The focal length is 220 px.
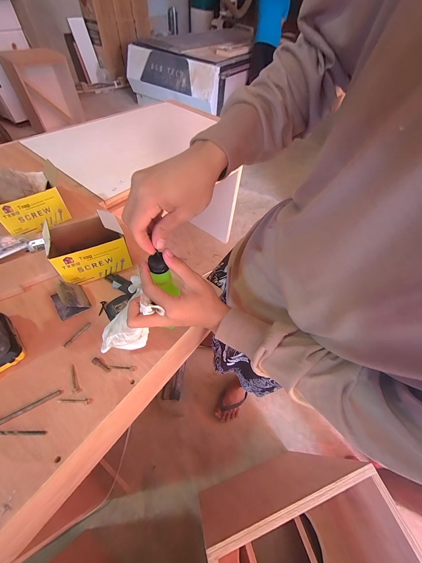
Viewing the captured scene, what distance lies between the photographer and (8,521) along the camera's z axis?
293 millimetres

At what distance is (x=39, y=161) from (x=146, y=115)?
631mm

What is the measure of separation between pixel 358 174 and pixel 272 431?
1.185 metres

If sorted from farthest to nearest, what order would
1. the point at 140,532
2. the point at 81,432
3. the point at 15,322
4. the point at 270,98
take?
1. the point at 140,532
2. the point at 15,322
3. the point at 81,432
4. the point at 270,98

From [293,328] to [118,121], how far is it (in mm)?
1315

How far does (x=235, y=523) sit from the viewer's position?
1.607 ft

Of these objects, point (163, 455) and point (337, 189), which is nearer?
point (337, 189)

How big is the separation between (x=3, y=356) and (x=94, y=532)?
949 mm

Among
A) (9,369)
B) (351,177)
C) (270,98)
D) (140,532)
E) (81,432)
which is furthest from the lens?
(140,532)

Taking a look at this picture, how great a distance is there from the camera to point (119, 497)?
35.13 inches

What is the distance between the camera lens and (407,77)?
0.516 feet

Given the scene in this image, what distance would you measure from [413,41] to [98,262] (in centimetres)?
53.4

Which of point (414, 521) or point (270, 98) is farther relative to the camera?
point (414, 521)

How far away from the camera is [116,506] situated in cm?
87.6

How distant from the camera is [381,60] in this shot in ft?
0.581

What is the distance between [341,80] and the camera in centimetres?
28.0

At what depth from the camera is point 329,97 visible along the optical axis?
28.3cm

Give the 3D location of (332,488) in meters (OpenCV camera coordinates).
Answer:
(0.282, 0.482, 0.503)

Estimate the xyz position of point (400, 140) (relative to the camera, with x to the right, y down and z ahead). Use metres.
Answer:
(0.142, -0.105, 0.161)

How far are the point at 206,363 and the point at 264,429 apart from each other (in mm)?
411

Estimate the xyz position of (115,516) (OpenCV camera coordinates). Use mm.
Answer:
(-380, 937, 858)

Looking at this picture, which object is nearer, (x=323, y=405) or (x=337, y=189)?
(x=337, y=189)

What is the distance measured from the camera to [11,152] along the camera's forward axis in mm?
851
